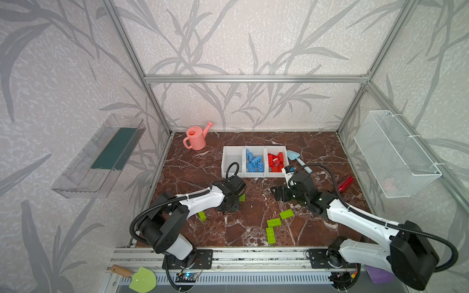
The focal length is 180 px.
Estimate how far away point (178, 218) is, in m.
0.444
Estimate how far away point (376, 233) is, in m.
0.459
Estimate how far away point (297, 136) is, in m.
1.205
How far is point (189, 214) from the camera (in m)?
0.461
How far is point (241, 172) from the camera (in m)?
0.969
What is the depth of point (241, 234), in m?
0.817
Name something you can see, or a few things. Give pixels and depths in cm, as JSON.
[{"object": "green lego right tilted", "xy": [286, 214], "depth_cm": 86.8}, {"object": "blue lego", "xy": [260, 166], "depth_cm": 99.9}, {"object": "green lego", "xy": [273, 222], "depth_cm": 83.9}, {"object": "blue lego", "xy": [252, 167], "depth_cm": 102.5}, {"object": "green lego bottom upright", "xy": [271, 237], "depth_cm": 79.3}, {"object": "pink watering can", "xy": [195, 139], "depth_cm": 106.7}]
